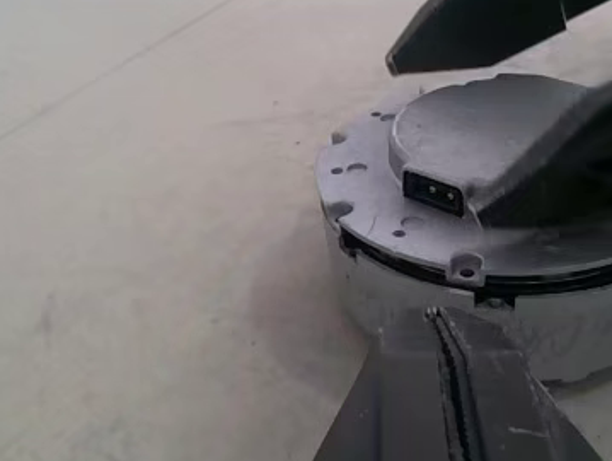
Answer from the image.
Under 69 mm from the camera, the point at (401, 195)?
no
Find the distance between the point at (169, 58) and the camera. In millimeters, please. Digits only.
319
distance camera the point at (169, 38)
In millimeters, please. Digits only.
347
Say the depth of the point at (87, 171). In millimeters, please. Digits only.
231
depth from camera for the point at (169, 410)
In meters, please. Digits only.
0.137
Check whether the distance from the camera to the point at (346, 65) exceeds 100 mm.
yes
